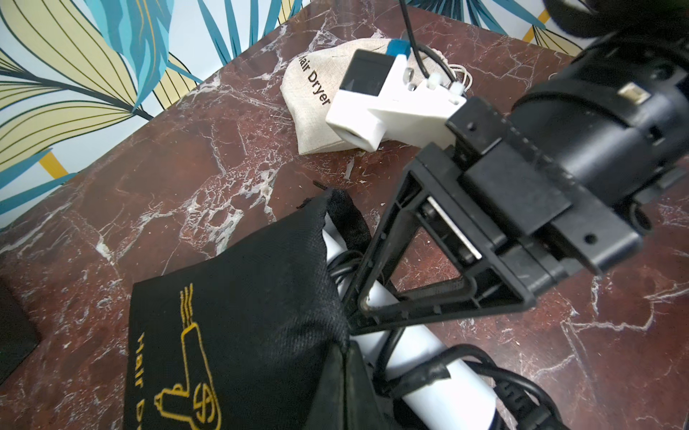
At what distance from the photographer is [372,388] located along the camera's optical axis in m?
0.070

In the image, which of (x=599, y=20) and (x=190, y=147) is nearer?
(x=599, y=20)

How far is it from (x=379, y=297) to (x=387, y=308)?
0.016 metres

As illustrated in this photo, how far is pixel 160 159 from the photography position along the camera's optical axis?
0.374 meters

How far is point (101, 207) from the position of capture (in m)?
0.346

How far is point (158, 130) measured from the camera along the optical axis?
1.317ft

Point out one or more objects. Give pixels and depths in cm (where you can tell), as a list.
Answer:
- black bag (238, 316)
- dryer (428, 376): 10.5 cm

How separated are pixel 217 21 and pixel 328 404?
0.588m

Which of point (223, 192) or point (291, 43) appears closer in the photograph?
point (223, 192)

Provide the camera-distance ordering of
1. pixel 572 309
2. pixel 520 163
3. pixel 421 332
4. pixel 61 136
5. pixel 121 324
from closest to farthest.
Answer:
1. pixel 520 163
2. pixel 421 332
3. pixel 572 309
4. pixel 121 324
5. pixel 61 136

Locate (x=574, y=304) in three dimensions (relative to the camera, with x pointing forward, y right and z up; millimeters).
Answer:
(232, 222, -81)

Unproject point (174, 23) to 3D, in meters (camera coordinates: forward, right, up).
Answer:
(0.401, -0.283, 0.298)

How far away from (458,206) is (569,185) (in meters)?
0.032

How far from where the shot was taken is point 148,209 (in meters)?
0.335

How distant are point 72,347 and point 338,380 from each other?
14.36 inches

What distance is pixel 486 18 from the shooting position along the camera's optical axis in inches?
18.57

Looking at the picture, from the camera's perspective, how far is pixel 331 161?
0.336 meters

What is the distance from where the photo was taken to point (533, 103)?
107 millimetres
